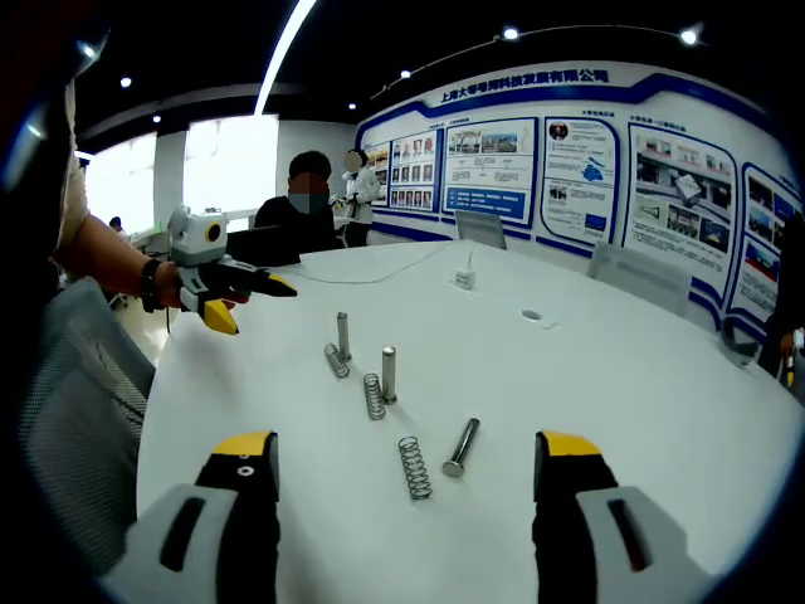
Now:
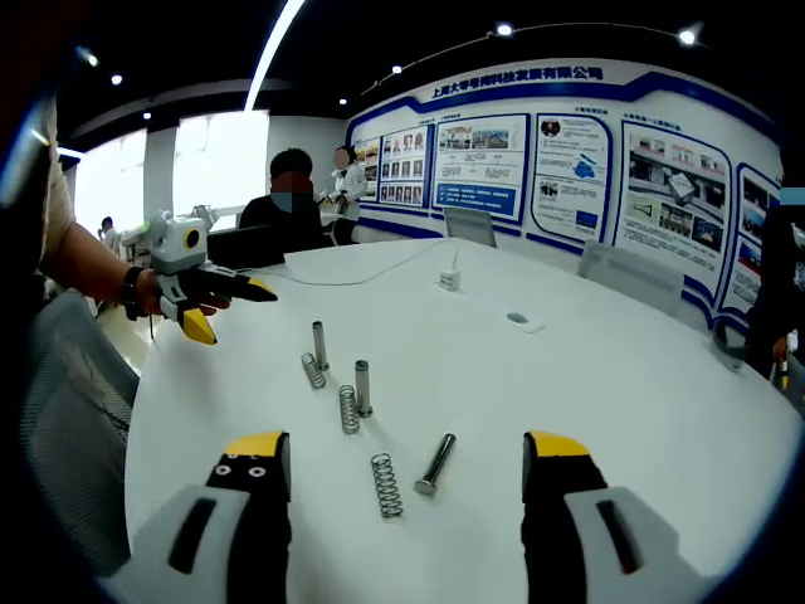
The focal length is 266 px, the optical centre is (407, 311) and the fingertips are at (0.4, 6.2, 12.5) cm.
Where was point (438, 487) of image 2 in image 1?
[465, 469]
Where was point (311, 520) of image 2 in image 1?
[333, 505]
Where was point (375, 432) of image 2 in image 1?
[401, 417]
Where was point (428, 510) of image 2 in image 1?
[456, 491]
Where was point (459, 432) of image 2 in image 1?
[482, 417]
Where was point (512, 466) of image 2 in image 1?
[528, 460]
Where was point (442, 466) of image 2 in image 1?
[468, 448]
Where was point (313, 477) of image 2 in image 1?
[339, 463]
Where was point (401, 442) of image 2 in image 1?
[426, 427]
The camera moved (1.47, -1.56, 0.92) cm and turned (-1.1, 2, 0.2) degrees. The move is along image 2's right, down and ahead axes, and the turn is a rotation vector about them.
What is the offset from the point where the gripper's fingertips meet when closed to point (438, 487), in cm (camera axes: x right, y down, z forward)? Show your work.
In image 1: (465, 469)
Lens distortion: too large to triangulate
Depth ~ 16.7 cm
Right of the camera ~ 2.3 cm
Down from the camera ~ 13.2 cm
From the fingertips = (right, down, depth) - fingertips = (2.3, 13.2, 16.7) - (0.4, 6.2, 12.5) = (1.9, 7.0, 4.2) cm
Between the fingers? no
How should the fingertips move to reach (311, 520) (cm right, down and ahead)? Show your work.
In image 1: (333, 505)
Lens distortion: too large to triangulate
Depth ~ 13.1 cm
Right of the camera ~ -6.6 cm
Down from the camera ~ 14.3 cm
From the fingertips = (right, down, depth) - fingertips = (-6.6, 14.3, 13.1) - (0.4, 6.2, 12.5) = (-7.0, 8.1, 0.6) cm
Between the fingers? no
